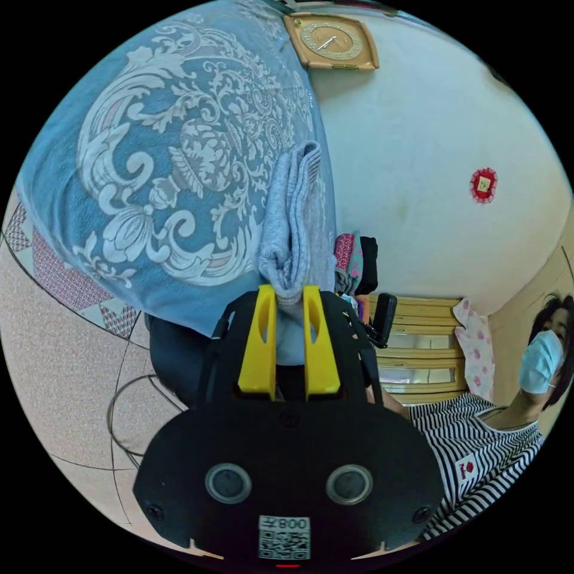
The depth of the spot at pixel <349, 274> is 45 in.
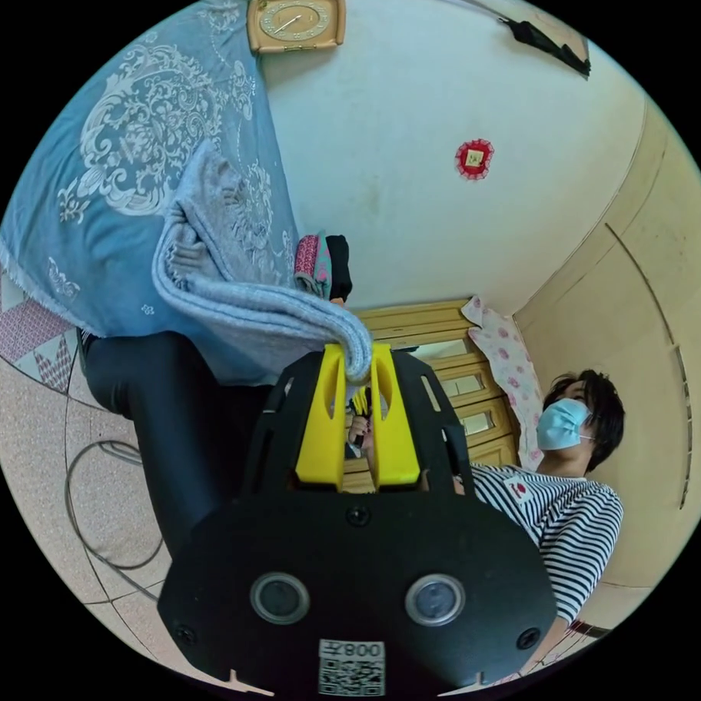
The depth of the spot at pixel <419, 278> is 80 in.
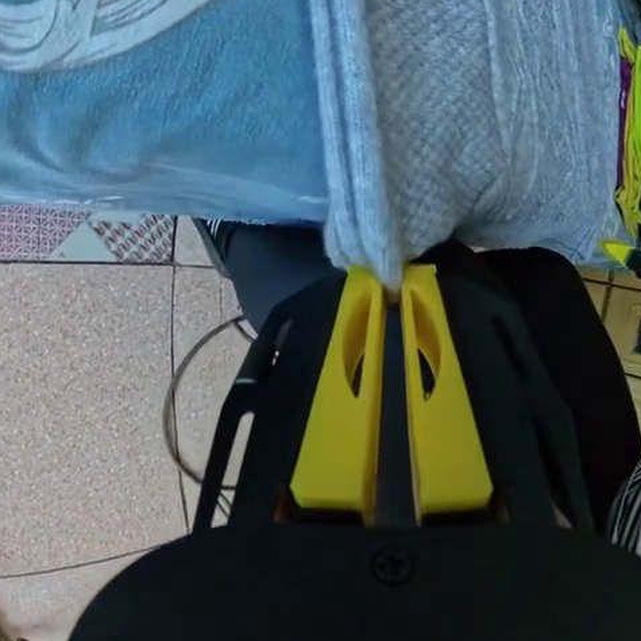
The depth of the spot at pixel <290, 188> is 9 in.
